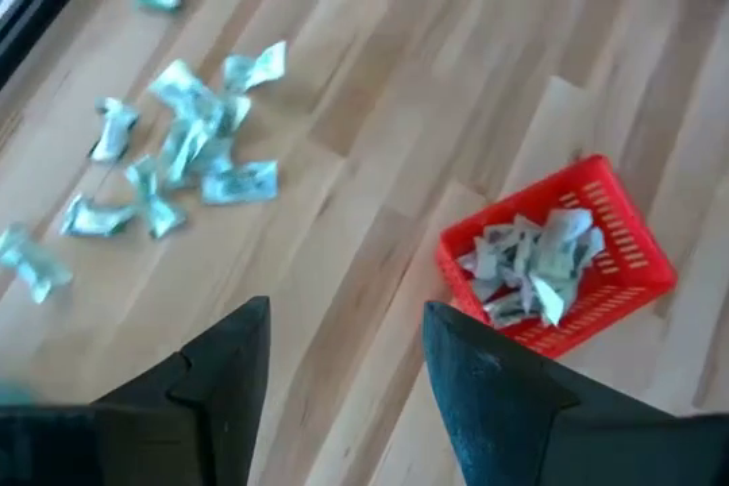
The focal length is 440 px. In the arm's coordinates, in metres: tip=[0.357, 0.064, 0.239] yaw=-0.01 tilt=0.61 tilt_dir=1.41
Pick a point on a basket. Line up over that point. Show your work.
Basket: pixel (629, 276)
Spot straight below the gripper: (297, 347)
Gap right in the image ≈ 0.267 m
Gap up in the image ≈ 0.055 m
Image right, in the arm's axes = (cos(yaw), sin(yaw)) = (cos(-0.01), sin(-0.01)) = (1.000, -0.010)
Image up, in the arm's axes = (-sin(yaw), cos(yaw)) = (0.010, 1.000)
Move = gap right × image right + gap up × image up = 0.267 × (1.000, -0.010) + 0.055 × (0.010, 1.000) = (0.268, 0.052) m
Target = tip + move = (0.357, 0.064) + (0.268, 0.052) = (0.625, 0.116) m
Distance to move = √(0.268² + 0.052²) = 0.273 m
Lined up before moving (within 0.02 m)? 0.273 ≥ 0.02, so no
